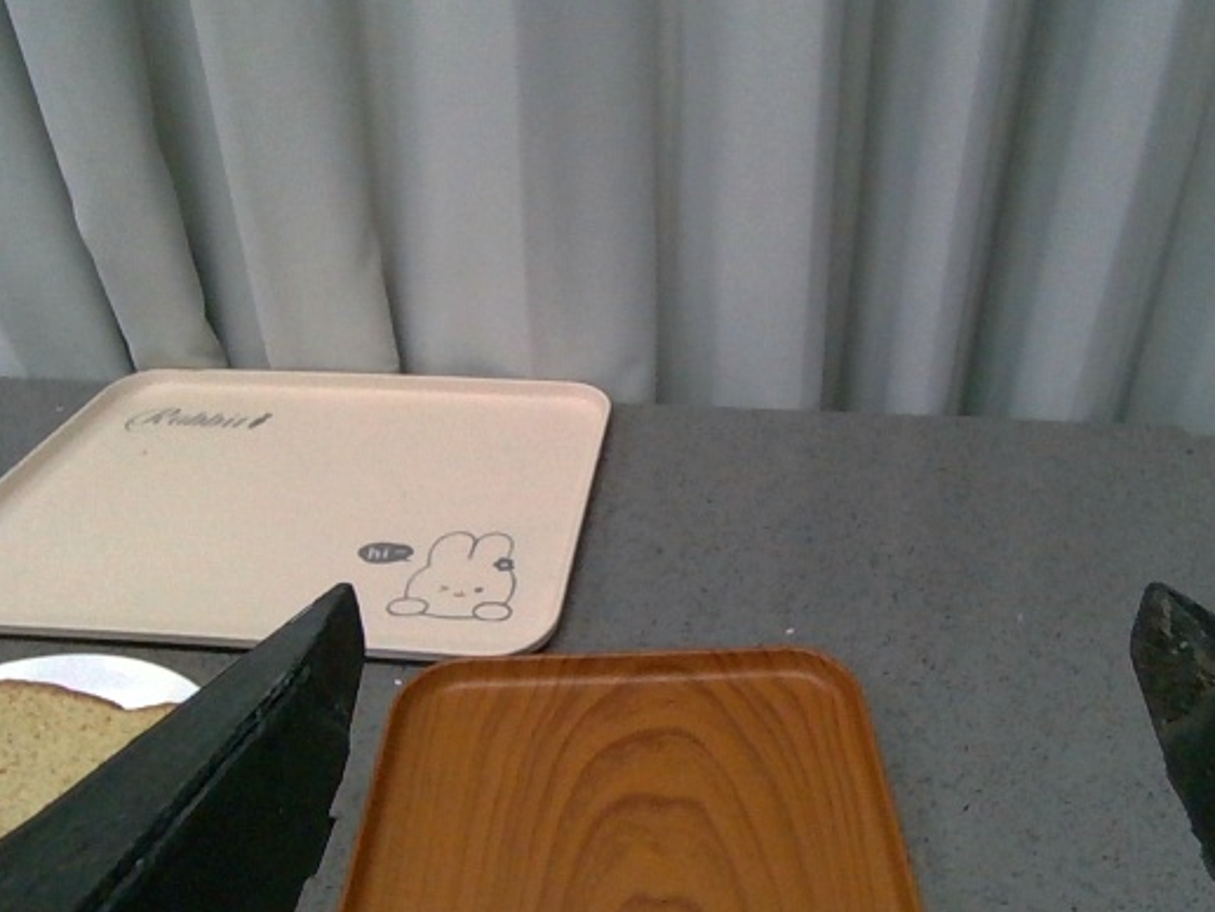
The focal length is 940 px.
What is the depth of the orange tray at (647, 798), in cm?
40.0
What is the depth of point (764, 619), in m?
0.49
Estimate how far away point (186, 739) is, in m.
0.07
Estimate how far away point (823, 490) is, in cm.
59.7
